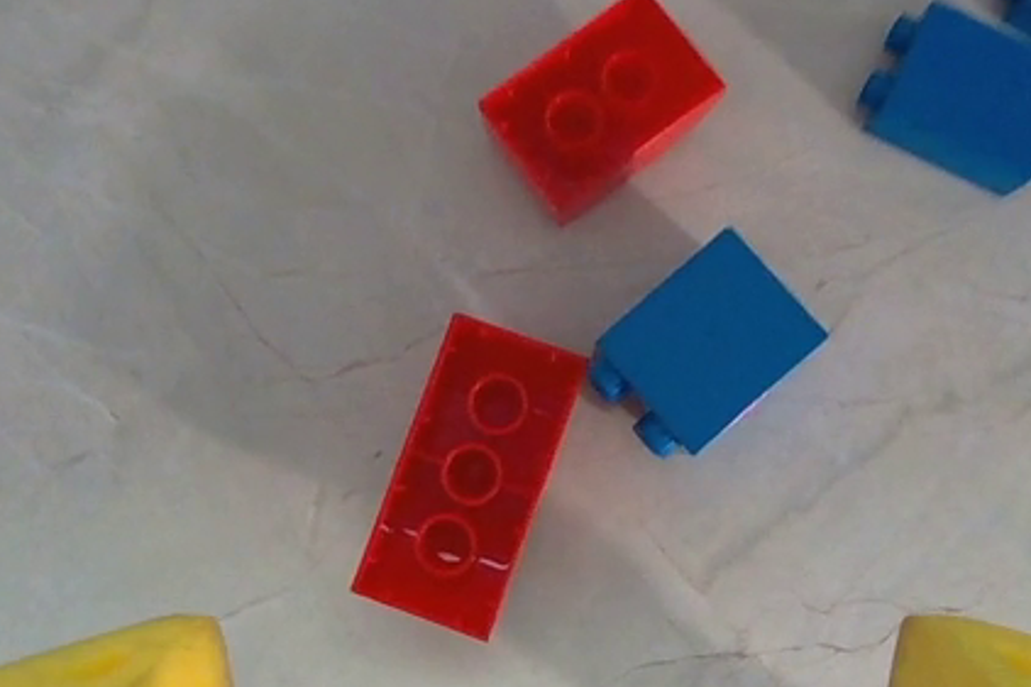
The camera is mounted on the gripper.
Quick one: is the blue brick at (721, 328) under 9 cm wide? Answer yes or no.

yes

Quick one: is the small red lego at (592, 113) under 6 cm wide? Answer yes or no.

yes

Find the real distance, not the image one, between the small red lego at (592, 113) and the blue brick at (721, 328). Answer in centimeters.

5.7 cm

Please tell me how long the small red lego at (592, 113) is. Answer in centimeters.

4.8 cm

